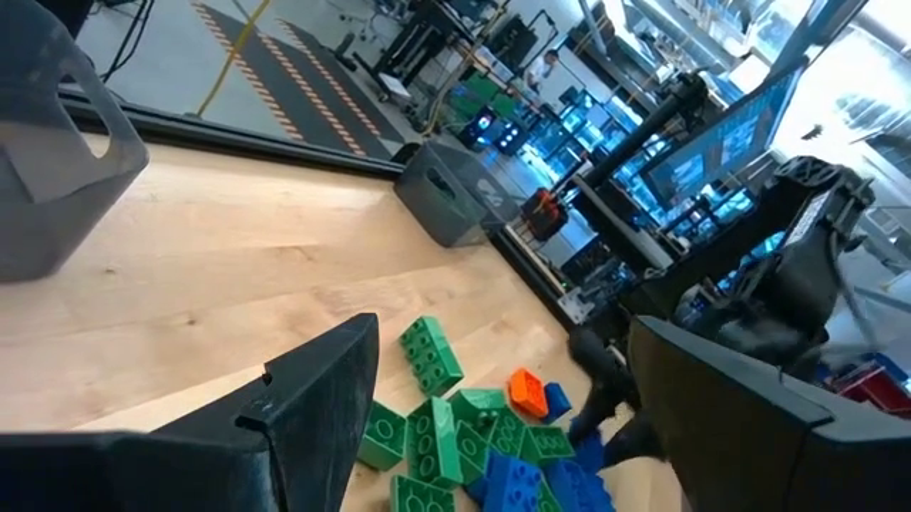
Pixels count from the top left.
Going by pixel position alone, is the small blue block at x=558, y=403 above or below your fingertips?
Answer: Below.
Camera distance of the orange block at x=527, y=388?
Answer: 48.0 centimeters.
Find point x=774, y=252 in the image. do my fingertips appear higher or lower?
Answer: Lower.
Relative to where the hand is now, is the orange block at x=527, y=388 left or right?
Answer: Right.
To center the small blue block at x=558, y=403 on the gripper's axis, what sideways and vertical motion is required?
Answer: Right by 9.4 centimeters, down by 25.4 centimeters.
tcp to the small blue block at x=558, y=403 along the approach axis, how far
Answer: 31.2 centimeters.
